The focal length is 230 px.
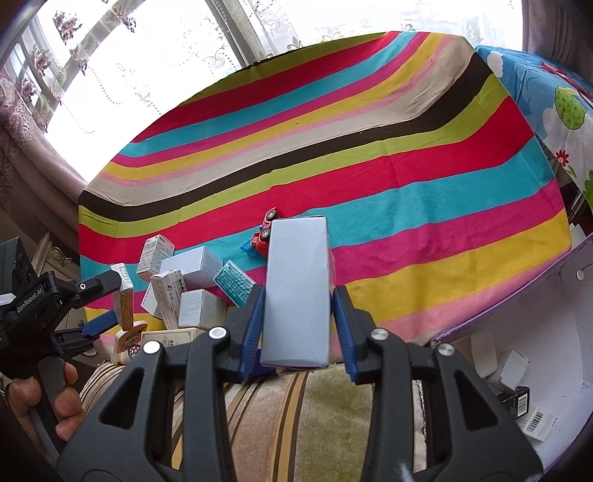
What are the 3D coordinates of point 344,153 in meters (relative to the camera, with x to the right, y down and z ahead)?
(0.067, -0.118, 0.332)

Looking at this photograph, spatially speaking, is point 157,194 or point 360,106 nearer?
point 360,106

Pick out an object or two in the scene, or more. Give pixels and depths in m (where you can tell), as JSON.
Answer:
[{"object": "open purple-edged white container", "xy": [518, 314]}, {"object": "striped cushion", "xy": [296, 407], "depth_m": 0.127}, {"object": "plain grey box", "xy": [296, 260], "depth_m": 0.121}]

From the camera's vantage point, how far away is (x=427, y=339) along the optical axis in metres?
0.15

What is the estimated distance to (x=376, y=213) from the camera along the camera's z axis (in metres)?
0.25

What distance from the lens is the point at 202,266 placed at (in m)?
0.24

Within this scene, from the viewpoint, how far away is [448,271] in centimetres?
18.2

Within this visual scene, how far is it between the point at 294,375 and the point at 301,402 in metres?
0.04

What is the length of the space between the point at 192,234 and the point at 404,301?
1.052 ft

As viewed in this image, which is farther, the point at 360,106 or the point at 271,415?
the point at 360,106

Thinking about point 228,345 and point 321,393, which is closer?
point 228,345

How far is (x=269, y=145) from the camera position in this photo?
424 millimetres

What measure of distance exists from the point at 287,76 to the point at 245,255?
463 mm

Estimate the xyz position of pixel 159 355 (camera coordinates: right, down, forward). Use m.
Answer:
(-0.048, 0.042, 0.057)

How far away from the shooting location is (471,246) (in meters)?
0.18

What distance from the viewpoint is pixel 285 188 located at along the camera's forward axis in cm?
32.7

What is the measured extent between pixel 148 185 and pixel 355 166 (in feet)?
1.57

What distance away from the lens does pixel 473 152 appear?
245mm
